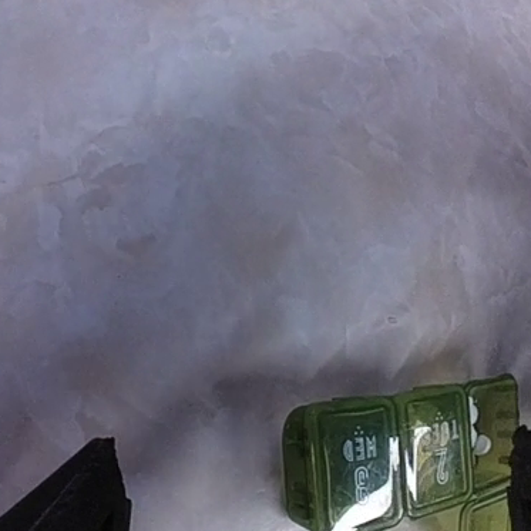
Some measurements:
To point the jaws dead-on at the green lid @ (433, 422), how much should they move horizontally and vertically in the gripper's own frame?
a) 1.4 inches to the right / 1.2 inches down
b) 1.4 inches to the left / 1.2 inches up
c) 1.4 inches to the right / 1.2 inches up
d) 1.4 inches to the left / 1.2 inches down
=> a
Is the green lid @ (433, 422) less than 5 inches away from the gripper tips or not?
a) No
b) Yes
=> b
